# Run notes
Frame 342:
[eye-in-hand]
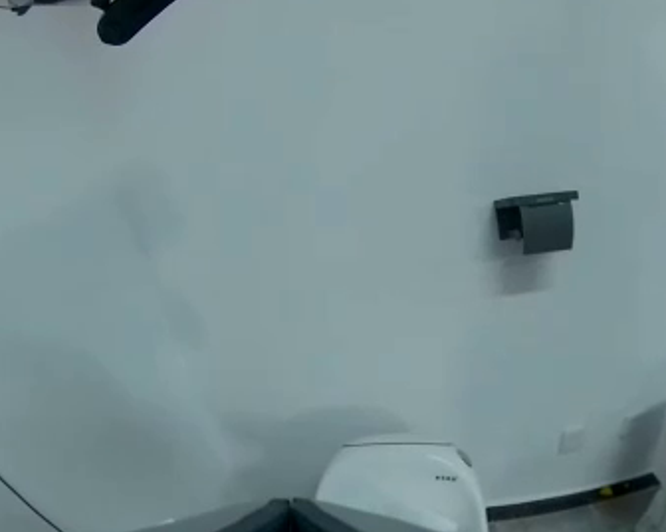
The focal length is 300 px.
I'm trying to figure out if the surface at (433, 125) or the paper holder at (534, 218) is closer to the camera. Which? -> The paper holder at (534, 218).
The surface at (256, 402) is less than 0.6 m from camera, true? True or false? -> False.
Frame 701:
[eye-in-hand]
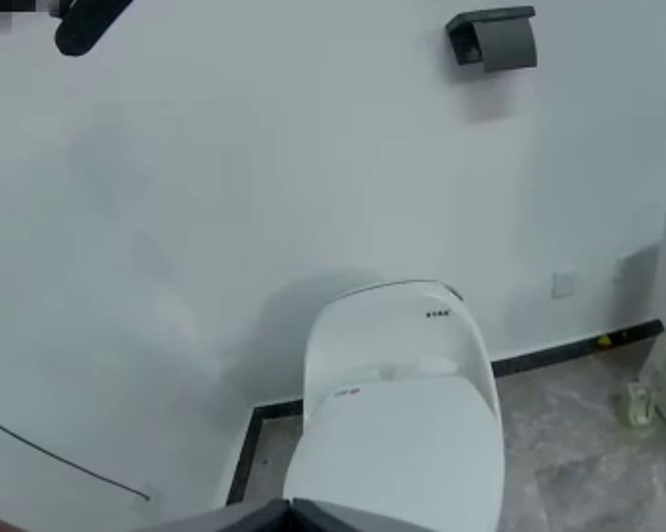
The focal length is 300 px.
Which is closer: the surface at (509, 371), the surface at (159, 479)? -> The surface at (159, 479).
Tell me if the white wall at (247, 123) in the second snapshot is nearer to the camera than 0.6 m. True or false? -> False.
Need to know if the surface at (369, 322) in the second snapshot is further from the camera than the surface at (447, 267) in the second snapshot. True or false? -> False.
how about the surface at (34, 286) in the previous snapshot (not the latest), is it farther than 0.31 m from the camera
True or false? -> True.
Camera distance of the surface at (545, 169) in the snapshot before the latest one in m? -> 0.704 m.
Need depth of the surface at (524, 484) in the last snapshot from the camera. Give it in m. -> 0.658 m.
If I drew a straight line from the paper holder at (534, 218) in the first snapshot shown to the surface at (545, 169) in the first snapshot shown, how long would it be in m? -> 0.176 m.
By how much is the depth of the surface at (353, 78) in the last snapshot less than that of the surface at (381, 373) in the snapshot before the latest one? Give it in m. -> 0.128 m.
